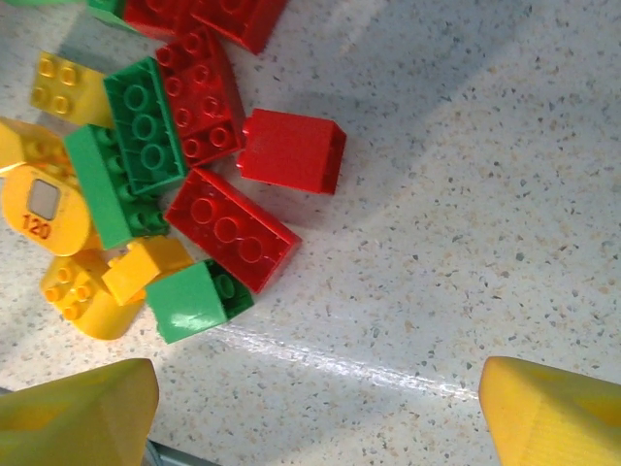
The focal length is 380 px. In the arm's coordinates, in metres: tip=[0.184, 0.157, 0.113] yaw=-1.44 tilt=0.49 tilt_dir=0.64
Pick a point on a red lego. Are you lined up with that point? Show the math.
Red lego: at (243, 237)
Where the gripper would land: (368, 297)
Error right in the picture ≈ -0.058 m
Error up in the picture ≈ 0.032 m
Picture right, in the arm's axes = (cos(yaw), sin(yaw)) = (cos(-1.44), sin(-1.44)) = (0.130, -0.991)
Picture up, in the arm's axes = (-sin(yaw), cos(yaw)) = (0.991, 0.130)
Move = error right · picture right + error up · picture up = -0.058 · (0.130, -0.991) + 0.032 · (0.991, 0.130) = (0.024, 0.062) m
Target = tip + move = (0.184, 0.157) + (0.024, 0.062) = (0.208, 0.219) m
Distance to move = √(0.024² + 0.062²) = 0.066 m
Lined up (within 0.02 m)? 0.066 ≥ 0.02, so no
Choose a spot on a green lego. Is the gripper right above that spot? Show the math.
Green lego: at (123, 216)
Where the gripper would land: (368, 297)
Error right in the picture ≈ -0.119 m
Error up in the picture ≈ 0.043 m
Picture right, in the arm's axes = (cos(yaw), sin(yaw)) = (cos(-1.44), sin(-1.44)) = (0.130, -0.991)
Picture up, in the arm's axes = (-sin(yaw), cos(yaw)) = (0.991, 0.130)
Move = error right · picture right + error up · picture up = -0.119 · (0.130, -0.991) + 0.043 · (0.991, 0.130) = (0.027, 0.124) m
Target = tip + move = (0.184, 0.157) + (0.027, 0.124) = (0.211, 0.281) m
Distance to move = √(0.027² + 0.124²) = 0.127 m
Lined up (within 0.02 m)? 0.127 ≥ 0.02, so no
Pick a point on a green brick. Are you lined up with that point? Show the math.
Green brick: at (149, 143)
Where the gripper would land: (368, 297)
Error right in the picture ≈ -0.110 m
Error up in the picture ≈ 0.081 m
Picture right, in the arm's axes = (cos(yaw), sin(yaw)) = (cos(-1.44), sin(-1.44)) = (0.130, -0.991)
Picture up, in the arm's axes = (-sin(yaw), cos(yaw)) = (0.991, 0.130)
Move = error right · picture right + error up · picture up = -0.110 · (0.130, -0.991) + 0.081 · (0.991, 0.130) = (0.066, 0.120) m
Target = tip + move = (0.184, 0.157) + (0.066, 0.120) = (0.250, 0.277) m
Distance to move = √(0.066² + 0.120²) = 0.137 m
Lined up (within 0.02 m)? 0.137 ≥ 0.02, so no
